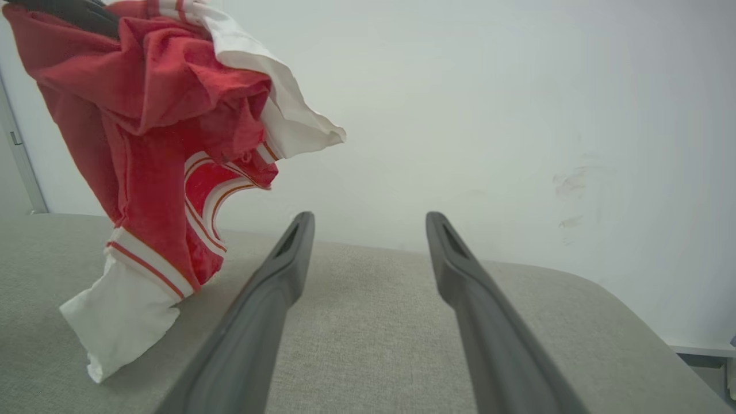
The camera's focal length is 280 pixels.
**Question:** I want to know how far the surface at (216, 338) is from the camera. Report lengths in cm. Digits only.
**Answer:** 6.2

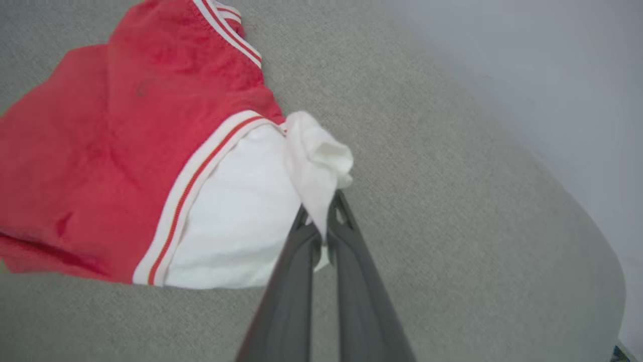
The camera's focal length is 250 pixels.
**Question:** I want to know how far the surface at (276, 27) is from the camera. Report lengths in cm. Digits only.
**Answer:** 24.8

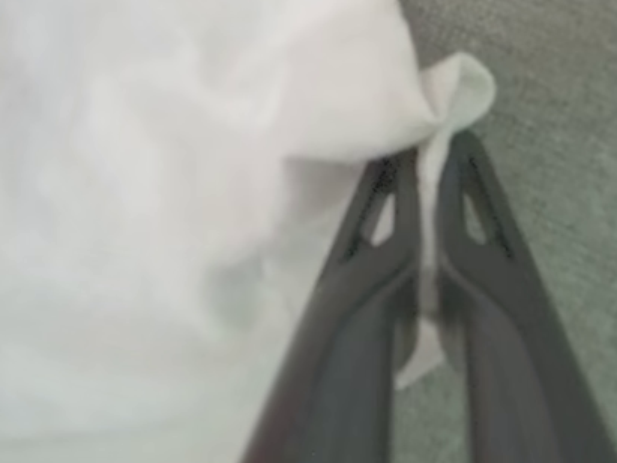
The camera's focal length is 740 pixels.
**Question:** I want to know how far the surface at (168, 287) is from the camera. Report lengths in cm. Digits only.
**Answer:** 11.8

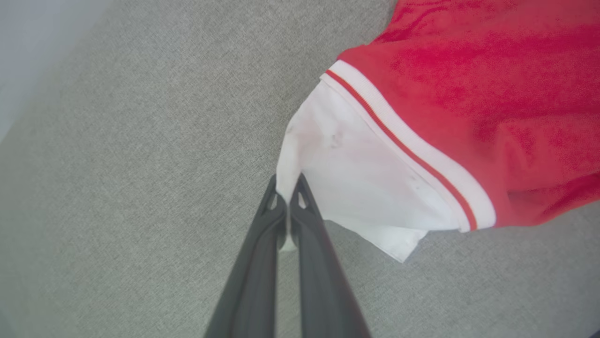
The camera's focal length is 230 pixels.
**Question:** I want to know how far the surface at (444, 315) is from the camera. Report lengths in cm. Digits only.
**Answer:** 15.8

